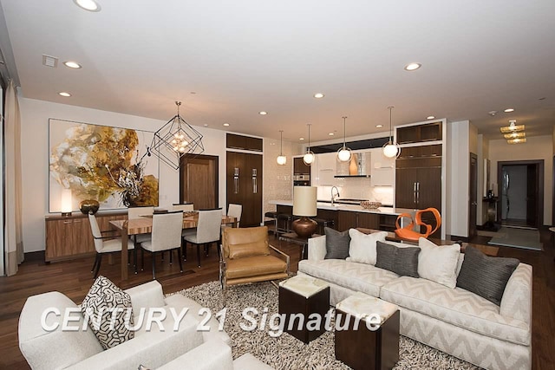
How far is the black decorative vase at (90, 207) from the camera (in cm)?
503.5
